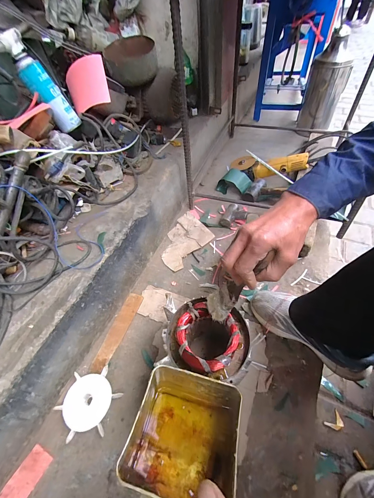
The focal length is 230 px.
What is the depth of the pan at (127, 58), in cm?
78.9
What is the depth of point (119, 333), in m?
0.590
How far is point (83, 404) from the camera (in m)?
0.471
